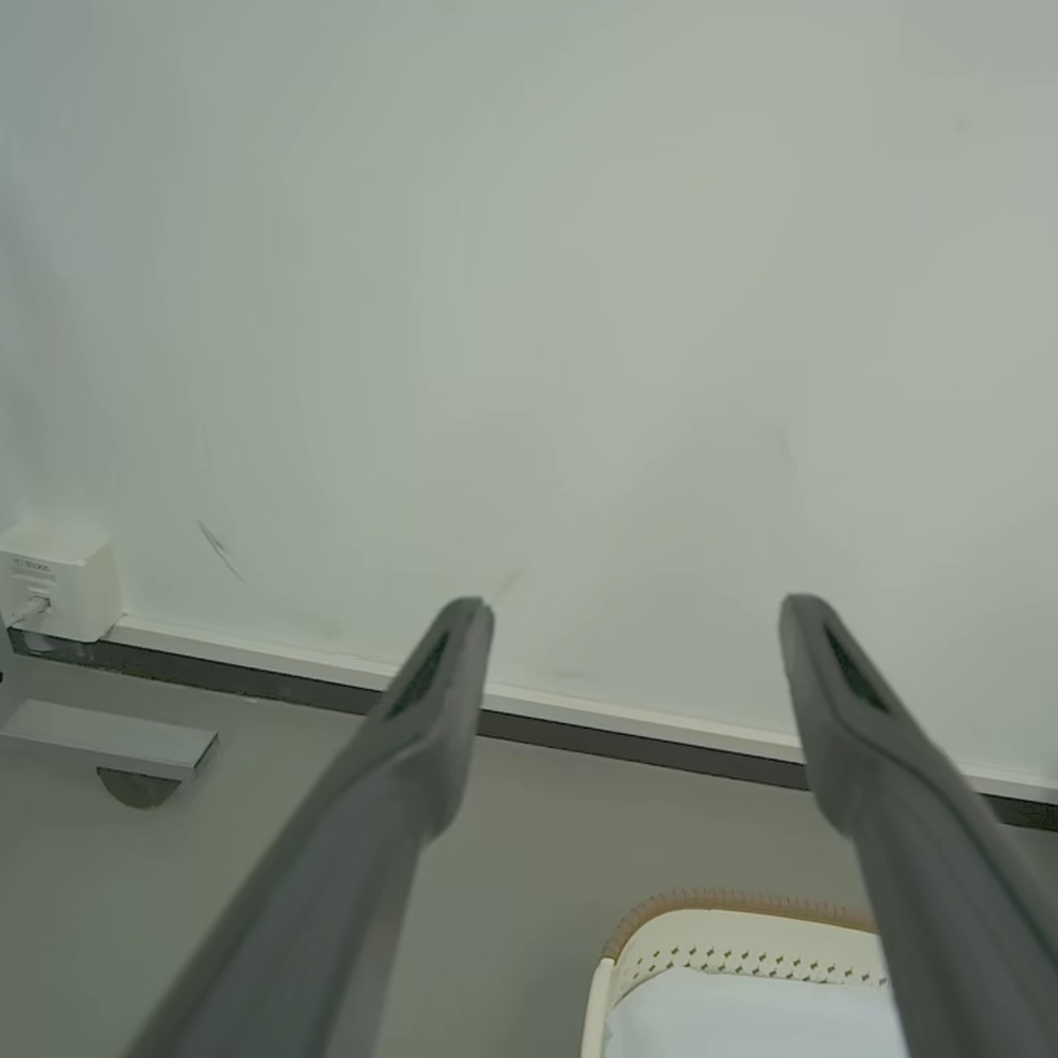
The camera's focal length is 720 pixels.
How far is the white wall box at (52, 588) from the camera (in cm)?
66.2
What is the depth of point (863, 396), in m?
0.547
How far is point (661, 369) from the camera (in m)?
0.545
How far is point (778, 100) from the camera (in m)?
0.452
